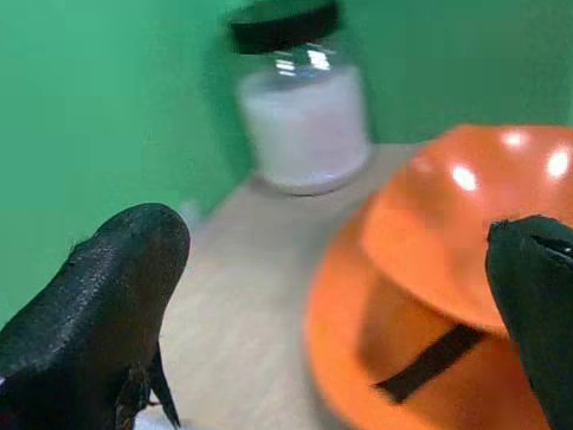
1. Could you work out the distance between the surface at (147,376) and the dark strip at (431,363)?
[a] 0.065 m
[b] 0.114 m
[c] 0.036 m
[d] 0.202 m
d
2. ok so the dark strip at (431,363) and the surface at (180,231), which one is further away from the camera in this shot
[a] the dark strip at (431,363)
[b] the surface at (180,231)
a
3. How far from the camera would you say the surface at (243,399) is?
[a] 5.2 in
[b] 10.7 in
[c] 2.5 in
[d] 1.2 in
b
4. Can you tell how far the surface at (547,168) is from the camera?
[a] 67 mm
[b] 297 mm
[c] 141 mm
b
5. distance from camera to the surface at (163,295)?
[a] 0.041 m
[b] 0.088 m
b
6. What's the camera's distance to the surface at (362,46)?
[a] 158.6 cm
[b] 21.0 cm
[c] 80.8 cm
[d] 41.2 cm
d
